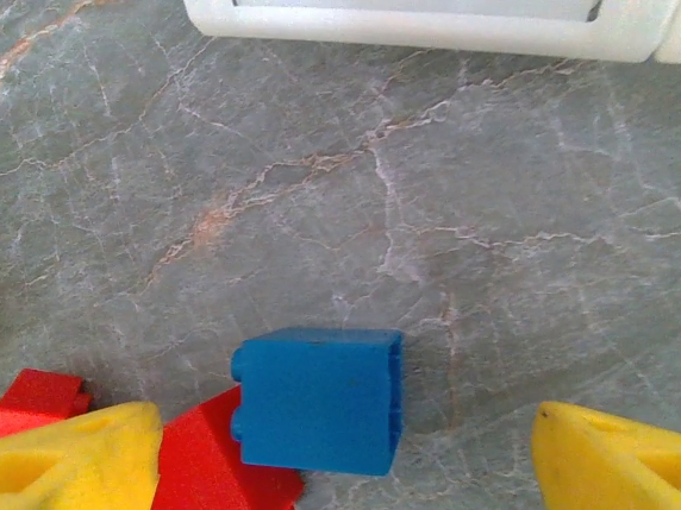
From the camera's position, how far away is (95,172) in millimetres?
172

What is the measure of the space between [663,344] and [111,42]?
8.24 inches

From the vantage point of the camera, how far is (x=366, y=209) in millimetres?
148

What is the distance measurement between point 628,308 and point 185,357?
0.139m

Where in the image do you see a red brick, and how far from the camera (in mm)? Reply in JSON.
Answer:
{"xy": [216, 480], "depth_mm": 121}

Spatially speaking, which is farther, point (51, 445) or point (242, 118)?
point (242, 118)

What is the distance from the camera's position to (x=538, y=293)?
0.441 ft

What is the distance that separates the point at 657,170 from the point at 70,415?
7.45 inches

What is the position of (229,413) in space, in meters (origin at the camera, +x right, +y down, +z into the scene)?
(-0.031, 0.044, 0.130)

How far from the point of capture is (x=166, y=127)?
0.545ft

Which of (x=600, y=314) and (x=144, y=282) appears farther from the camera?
(x=144, y=282)

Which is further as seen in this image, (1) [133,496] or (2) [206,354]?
(2) [206,354]

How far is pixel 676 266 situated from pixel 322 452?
10.8 cm

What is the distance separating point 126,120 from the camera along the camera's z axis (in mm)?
170

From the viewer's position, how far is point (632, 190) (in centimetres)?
13.0

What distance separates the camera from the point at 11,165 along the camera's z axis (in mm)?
182

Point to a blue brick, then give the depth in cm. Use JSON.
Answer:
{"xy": [317, 400], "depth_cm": 11.6}

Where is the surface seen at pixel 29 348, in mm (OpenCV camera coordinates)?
(-117, 35, 175)

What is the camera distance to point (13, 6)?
0.608ft
